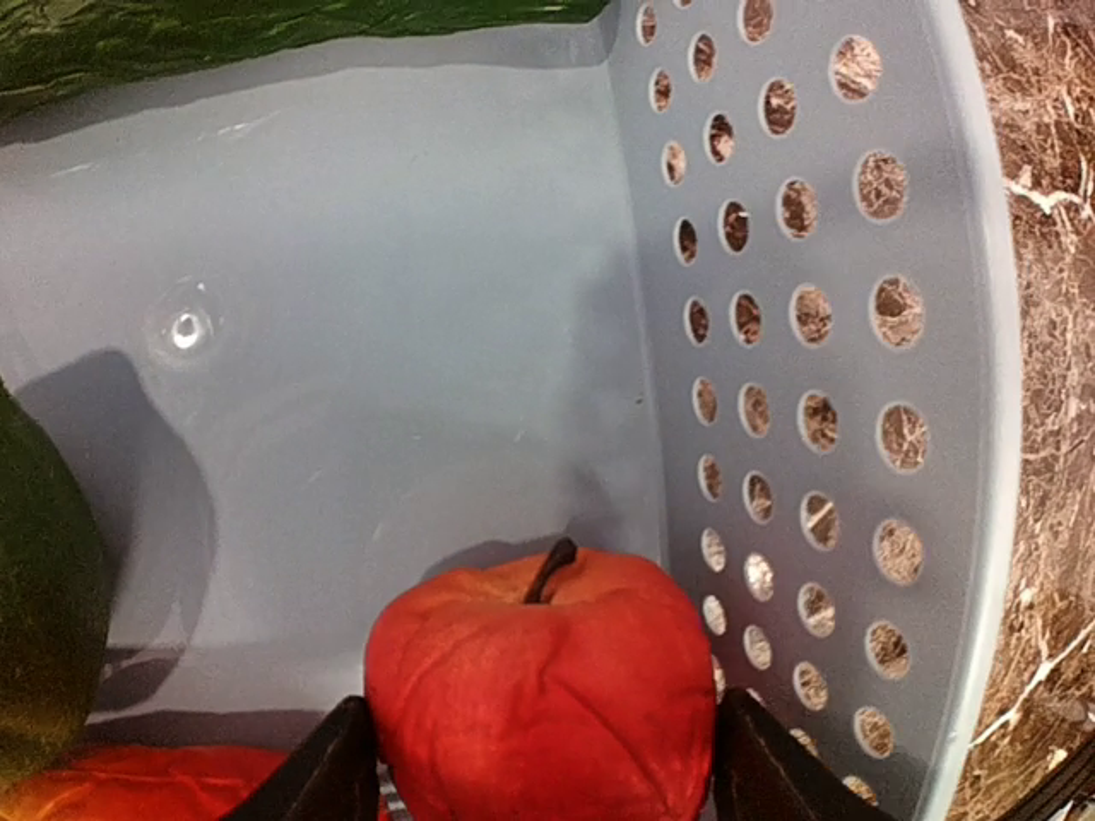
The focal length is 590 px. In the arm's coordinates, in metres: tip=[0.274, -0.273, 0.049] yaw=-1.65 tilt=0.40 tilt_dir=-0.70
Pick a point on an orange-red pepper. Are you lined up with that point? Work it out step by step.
Orange-red pepper: at (137, 782)
Spot straight below the gripper: (546, 723)
Offset right in the picture ≈ -0.081 m
Offset up in the picture ≈ -0.014 m
Picture right, in the arm's axes = (cos(yaw), sin(yaw)) = (cos(-1.65), sin(-1.65)) = (-0.079, -0.997)
Picture up, in the arm's axes = (-sin(yaw), cos(yaw)) = (0.997, -0.079)
Move = offset right × picture right + offset up × picture up = -0.081 × (-0.079, -0.997) + (-0.014) × (0.997, -0.079) = (-0.008, 0.082) m
Goal = tip + move = (0.274, -0.273) + (-0.008, 0.082) = (0.266, -0.191) m
Distance to move = √((-0.008)² + 0.082²) = 0.082 m
Lined up (within 0.02 m)? 0.082 ≥ 0.02, so no
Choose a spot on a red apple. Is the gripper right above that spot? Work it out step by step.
Red apple: at (539, 685)
Spot straight below the gripper: (546, 723)
Offset right in the picture ≈ -0.006 m
Offset up in the picture ≈ 0.020 m
Picture right, in the arm's axes = (cos(yaw), sin(yaw)) = (cos(-1.65), sin(-1.65)) = (-0.079, -0.997)
Picture up, in the arm's axes = (-sin(yaw), cos(yaw)) = (0.997, -0.079)
Move = offset right × picture right + offset up × picture up = -0.006 × (-0.079, -0.997) + 0.020 × (0.997, -0.079) = (0.020, 0.004) m
Goal = tip + move = (0.274, -0.273) + (0.020, 0.004) = (0.294, -0.269) m
Distance to move = √(0.020² + 0.004²) = 0.02040 m
Lined up (within 0.02 m)? 0.02040 ≥ 0.02, so no
